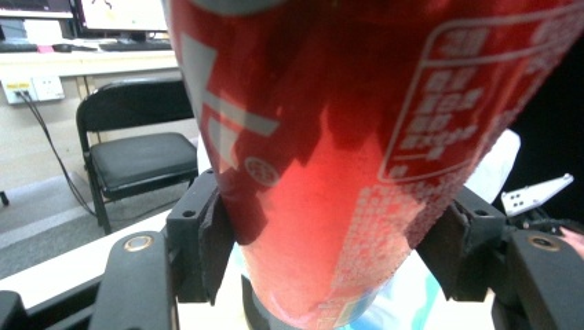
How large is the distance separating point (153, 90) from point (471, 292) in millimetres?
1009

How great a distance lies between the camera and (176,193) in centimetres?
170.8

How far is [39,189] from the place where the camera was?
158.7 cm

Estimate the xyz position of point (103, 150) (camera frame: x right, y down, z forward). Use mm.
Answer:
(-751, -59, 1184)

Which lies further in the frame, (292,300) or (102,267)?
(102,267)

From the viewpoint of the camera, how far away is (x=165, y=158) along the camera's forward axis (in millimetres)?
1186

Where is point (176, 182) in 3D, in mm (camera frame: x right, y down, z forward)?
(-446, 66, 1154)

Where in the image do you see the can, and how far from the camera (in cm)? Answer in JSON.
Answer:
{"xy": [331, 138], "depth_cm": 4.4}

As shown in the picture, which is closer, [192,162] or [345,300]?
[345,300]

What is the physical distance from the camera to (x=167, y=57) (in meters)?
1.505

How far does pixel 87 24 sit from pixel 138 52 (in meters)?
0.284

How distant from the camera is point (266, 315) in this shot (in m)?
0.315

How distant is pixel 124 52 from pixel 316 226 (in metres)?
1.658

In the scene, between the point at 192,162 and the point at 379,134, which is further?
the point at 192,162

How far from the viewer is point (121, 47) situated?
4.907 feet

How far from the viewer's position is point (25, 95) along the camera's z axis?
111.9 cm

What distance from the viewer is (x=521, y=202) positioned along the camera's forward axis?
41.5 cm

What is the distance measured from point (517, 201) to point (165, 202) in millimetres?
1565
